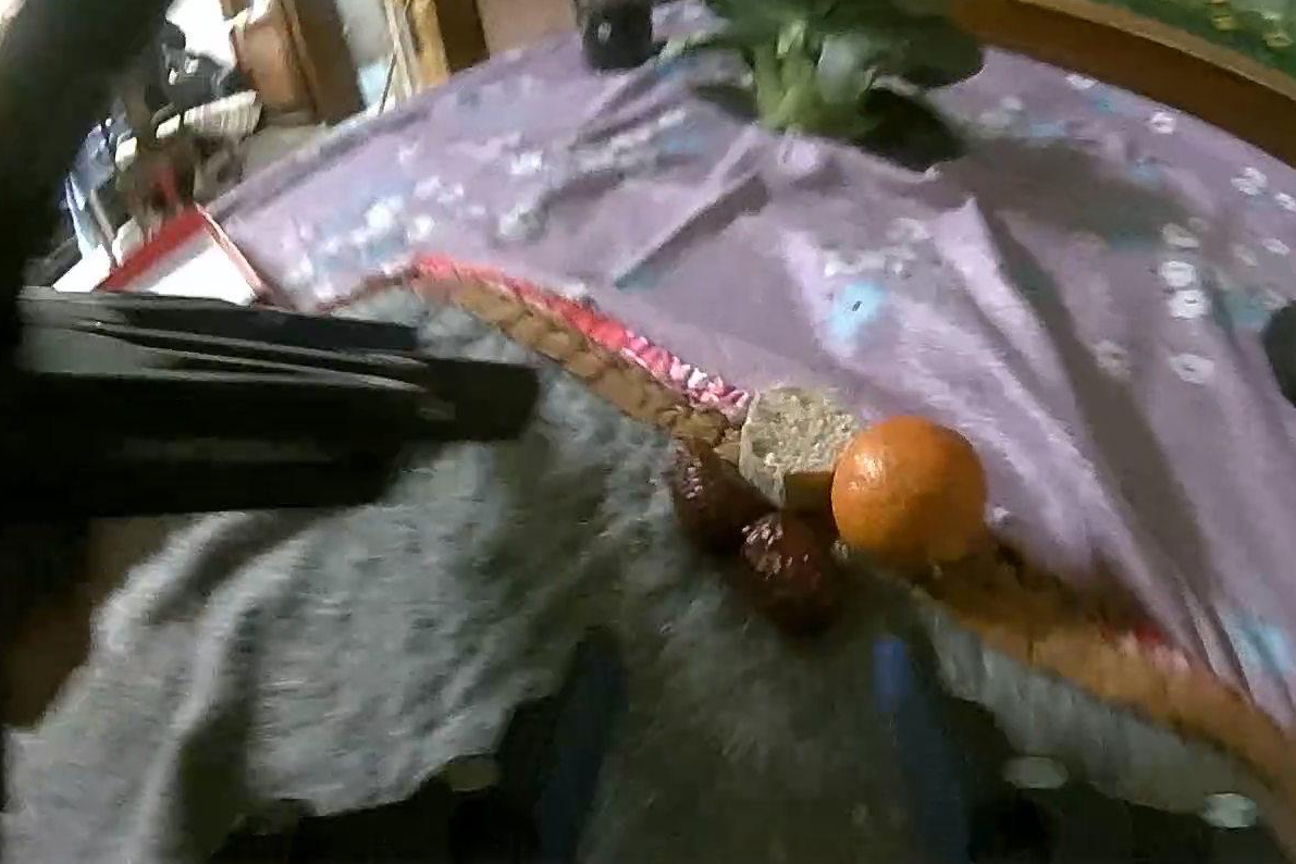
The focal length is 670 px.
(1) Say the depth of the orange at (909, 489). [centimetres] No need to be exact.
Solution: 13 centimetres
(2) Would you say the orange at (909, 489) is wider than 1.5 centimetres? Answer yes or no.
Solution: yes
